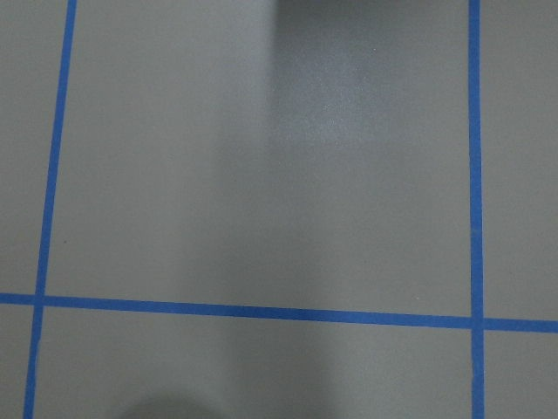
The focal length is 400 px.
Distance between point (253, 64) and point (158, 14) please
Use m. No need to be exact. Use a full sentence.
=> From point (253, 64) to point (158, 14) it is 0.11 meters.
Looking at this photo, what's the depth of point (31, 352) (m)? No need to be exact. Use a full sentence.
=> The picture puts point (31, 352) at a depth of 0.38 meters.
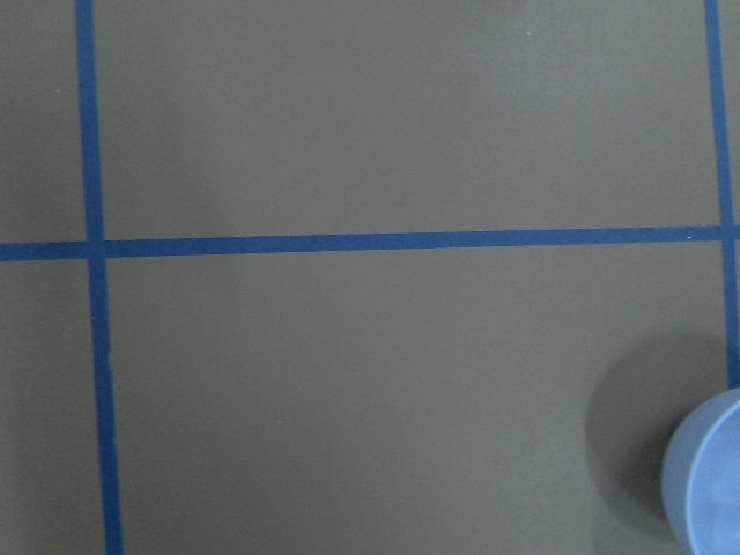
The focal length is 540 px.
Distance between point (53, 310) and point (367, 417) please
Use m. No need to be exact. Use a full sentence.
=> From point (53, 310) to point (367, 417) it is 0.19 meters.
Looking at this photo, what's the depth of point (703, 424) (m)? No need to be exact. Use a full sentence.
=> The picture puts point (703, 424) at a depth of 0.31 meters.
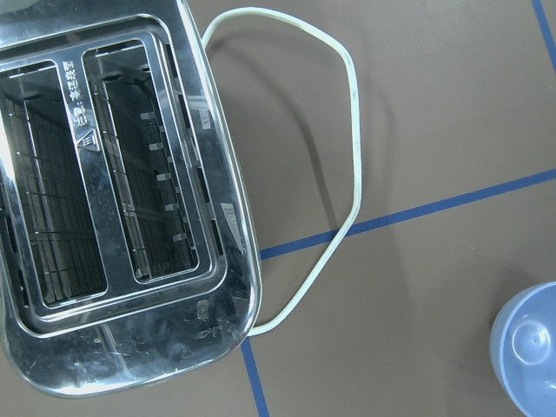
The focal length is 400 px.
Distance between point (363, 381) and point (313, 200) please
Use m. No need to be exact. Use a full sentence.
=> From point (363, 381) to point (313, 200) it is 0.19 meters.
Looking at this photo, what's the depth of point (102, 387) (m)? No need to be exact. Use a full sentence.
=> The picture puts point (102, 387) at a depth of 0.22 meters.
